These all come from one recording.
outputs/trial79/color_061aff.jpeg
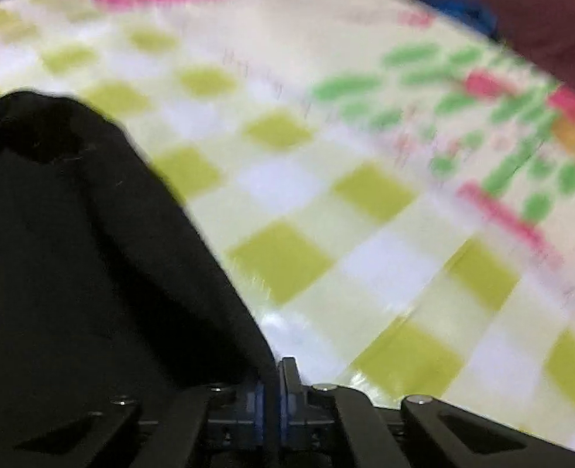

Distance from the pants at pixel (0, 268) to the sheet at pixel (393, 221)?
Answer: From the sheet at pixel (393, 221) to the pants at pixel (0, 268) it is 0.279 metres.
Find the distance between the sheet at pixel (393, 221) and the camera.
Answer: The sheet at pixel (393, 221) has a depth from the camera of 0.342 metres.
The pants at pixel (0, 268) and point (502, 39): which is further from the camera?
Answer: Of the pants at pixel (0, 268) and point (502, 39), the one with the larger depth is point (502, 39).
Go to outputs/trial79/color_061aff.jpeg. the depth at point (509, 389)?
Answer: Point (509, 389) appears at a camera distance of 0.254 metres.
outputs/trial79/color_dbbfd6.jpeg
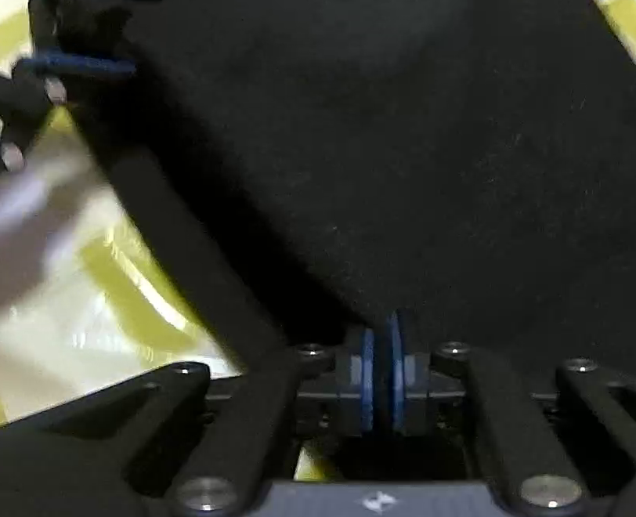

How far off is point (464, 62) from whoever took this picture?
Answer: Point (464, 62) sits 0.237 metres from the camera.
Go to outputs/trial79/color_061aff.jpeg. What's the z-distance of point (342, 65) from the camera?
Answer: Point (342, 65) has a depth from the camera of 0.552 metres.
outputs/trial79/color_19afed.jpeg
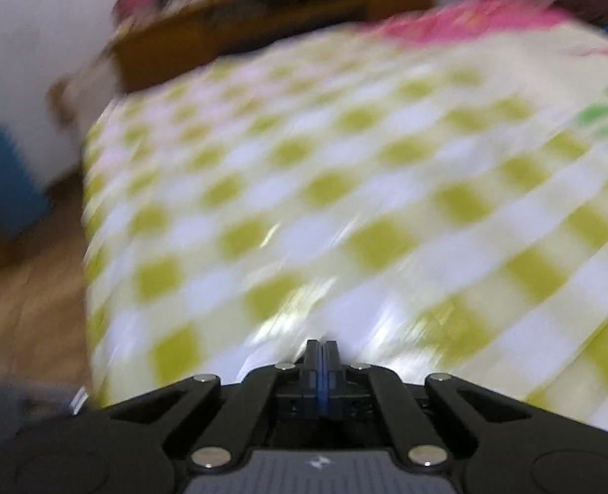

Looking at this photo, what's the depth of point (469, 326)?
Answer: Point (469, 326) has a depth from the camera of 0.280 metres.
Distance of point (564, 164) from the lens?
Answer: Point (564, 164) is at a depth of 0.384 metres.
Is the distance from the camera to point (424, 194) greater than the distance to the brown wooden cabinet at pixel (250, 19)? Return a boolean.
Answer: false
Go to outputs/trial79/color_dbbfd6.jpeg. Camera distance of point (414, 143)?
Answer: The camera is separated from point (414, 143) by 0.217 metres.
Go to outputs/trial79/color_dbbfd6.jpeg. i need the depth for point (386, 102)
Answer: Point (386, 102) has a depth from the camera of 0.226 metres.
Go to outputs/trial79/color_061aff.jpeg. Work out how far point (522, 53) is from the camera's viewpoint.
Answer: Looking through the camera, point (522, 53) is about 1.521 metres away.
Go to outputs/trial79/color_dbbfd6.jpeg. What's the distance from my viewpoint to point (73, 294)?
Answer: The depth of point (73, 294) is 0.198 metres.
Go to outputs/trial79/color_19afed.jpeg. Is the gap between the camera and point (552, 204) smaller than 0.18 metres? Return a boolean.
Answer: false
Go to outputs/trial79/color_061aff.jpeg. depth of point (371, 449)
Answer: The camera sees point (371, 449) at a depth of 0.068 metres.
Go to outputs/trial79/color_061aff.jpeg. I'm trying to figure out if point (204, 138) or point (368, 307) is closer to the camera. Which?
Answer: Comparing how far point (204, 138) and point (368, 307) are from the camera, the nearer is point (368, 307).
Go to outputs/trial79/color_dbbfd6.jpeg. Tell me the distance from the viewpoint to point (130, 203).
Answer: The camera's distance to point (130, 203) comes out to 0.215 metres.
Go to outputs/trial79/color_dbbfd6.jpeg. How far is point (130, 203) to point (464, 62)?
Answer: The actual distance between point (130, 203) and point (464, 62) is close to 0.150 metres.
